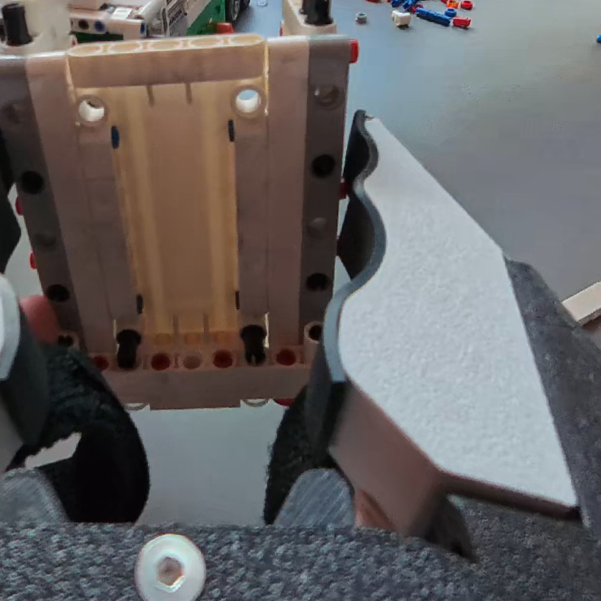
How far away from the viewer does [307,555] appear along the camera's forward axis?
58 mm

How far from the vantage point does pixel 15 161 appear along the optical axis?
0.109m

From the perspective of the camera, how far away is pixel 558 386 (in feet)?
0.271

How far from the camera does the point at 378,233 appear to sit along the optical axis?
0.100m

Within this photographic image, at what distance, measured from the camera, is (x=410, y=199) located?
0.355ft

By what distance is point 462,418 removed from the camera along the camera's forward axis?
77mm

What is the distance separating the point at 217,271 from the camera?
0.441ft

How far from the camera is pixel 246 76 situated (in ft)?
0.351

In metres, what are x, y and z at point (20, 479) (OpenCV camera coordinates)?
(-0.030, 0.018, 0.061)

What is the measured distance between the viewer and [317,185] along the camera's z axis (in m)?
0.123
